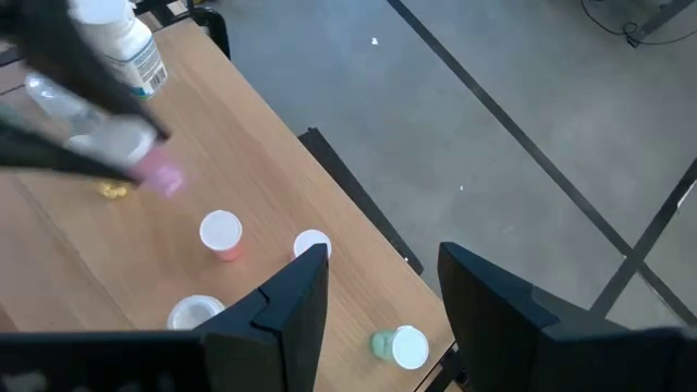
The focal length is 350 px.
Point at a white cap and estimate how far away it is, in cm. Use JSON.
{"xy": [410, 342], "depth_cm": 23.9}
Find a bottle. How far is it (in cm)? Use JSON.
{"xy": [117, 34], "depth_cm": 25.2}
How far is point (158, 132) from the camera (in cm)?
19.3
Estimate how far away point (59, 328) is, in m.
0.248
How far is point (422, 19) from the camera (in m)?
1.878
